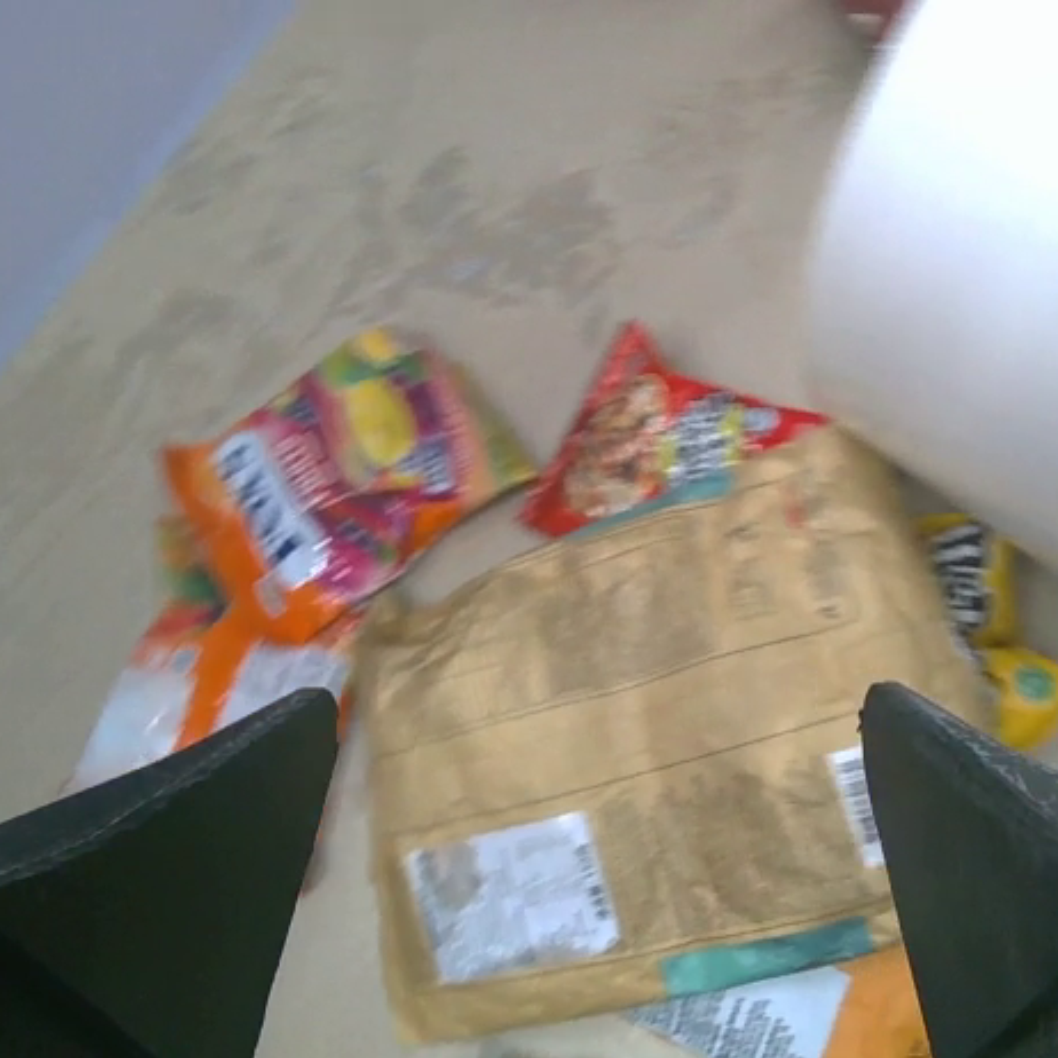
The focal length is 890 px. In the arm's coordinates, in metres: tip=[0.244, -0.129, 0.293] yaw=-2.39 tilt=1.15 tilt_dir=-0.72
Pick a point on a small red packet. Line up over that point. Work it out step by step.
Small red packet: at (651, 433)
Where the gripper would land: (740, 788)
Error right in the picture: about -0.034 m
Error up in the picture: about 0.158 m
Picture right, in the arm's axes = (cos(yaw), sin(yaw)) = (cos(-2.39), sin(-2.39)) = (-0.731, -0.683)
Picture up, in the arm's axes = (-sin(yaw), cos(yaw)) = (0.683, -0.731)
Move = error right * picture right + error up * picture up = -0.034 * (-0.731, -0.683) + 0.158 * (0.683, -0.731) = (0.133, -0.092) m
Goal = tip + move = (0.244, -0.129) + (0.133, -0.092) = (0.377, -0.221) m
Distance to move = sqrt(0.133^2 + (-0.092)^2) = 0.162 m
Lined up before moving (within 0.02 m)? 0.162 >= 0.02, so no
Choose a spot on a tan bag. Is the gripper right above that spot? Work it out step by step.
Tan bag: at (626, 818)
Where the gripper would land: (740, 788)
Error right in the picture: about -0.049 m
Error up in the picture: about -0.012 m
Picture right, in the arm's axes = (cos(yaw), sin(yaw)) = (cos(-2.39), sin(-2.39)) = (-0.731, -0.683)
Picture up, in the arm's axes = (-sin(yaw), cos(yaw)) = (0.683, -0.731)
Move = error right * picture right + error up * picture up = -0.049 * (-0.731, -0.683) + (-0.012) * (0.683, -0.731) = (0.028, 0.042) m
Goal = tip + move = (0.244, -0.129) + (0.028, 0.042) = (0.272, -0.087) m
Distance to move = sqrt(0.028^2 + 0.042^2) = 0.050 m
Lined up (within 0.02 m)? 0.050 >= 0.02, so no
